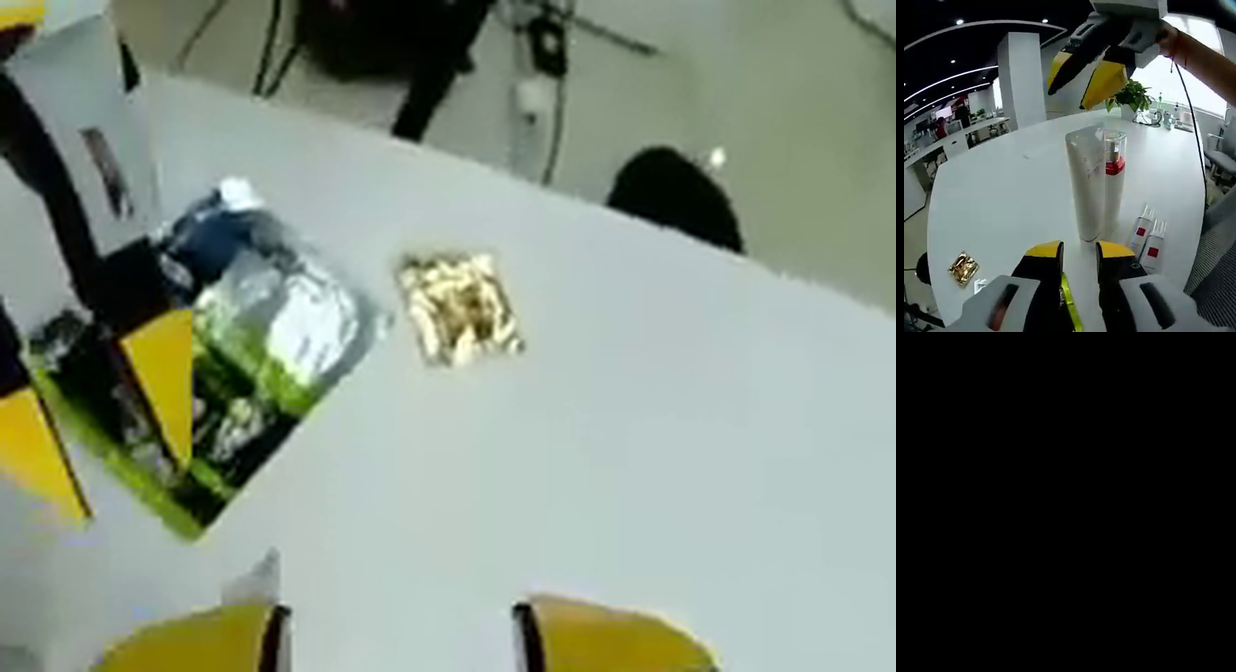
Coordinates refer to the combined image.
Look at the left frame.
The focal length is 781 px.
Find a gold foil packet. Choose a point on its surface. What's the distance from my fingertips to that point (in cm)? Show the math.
Where the fingertips would meet: at (470, 584), depth ≈ 12.8 cm
Gold foil packet: at (459, 308), depth ≈ 43.1 cm
Ahead = object depth - fingertip depth = 43.1 - 12.8 = 30.3 cm
Right of the fingertips ≈ 1.8 cm
Down from the fingertips ≈ -3.3 cm
Straight-line distance = √(ahead² + right² + down²) = √(30.3² + 1.8² + (-3.3)²) = 30.5 cm
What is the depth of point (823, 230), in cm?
198.9
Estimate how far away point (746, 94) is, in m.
2.222
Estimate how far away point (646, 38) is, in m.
2.100
